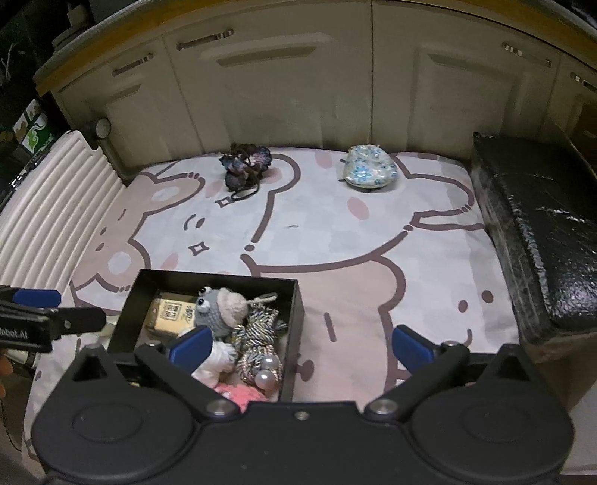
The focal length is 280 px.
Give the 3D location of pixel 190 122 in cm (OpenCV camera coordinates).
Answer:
(-22.8, -27.2, 47.4)

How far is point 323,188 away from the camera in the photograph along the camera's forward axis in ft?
1.427

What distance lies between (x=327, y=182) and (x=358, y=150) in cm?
7.8

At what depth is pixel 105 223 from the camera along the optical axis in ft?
1.552

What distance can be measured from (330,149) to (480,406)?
1.678ft

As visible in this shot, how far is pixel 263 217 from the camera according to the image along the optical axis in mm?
409

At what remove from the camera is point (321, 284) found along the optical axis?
331 mm

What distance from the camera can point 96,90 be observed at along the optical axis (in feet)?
1.264

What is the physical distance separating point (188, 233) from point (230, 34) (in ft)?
1.082

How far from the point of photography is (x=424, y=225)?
37.2cm

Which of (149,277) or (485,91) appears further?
(485,91)

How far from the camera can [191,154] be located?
1.779 ft

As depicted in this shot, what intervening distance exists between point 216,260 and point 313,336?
0.563 ft

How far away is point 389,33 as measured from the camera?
0.294m

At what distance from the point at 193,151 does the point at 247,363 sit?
1.557 feet

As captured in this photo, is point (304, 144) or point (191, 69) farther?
point (304, 144)

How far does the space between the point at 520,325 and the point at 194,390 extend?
1.197 ft

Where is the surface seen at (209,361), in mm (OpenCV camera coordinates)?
(-90, 98, 241)

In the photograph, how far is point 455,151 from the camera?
44.4 centimetres

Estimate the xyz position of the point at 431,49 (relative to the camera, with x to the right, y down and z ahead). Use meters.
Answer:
(0.191, -0.316, 0.298)

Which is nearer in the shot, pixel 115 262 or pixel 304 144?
pixel 115 262

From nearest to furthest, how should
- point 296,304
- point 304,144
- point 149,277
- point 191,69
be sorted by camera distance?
point 296,304, point 149,277, point 191,69, point 304,144

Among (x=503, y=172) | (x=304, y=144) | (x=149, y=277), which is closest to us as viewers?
(x=149, y=277)
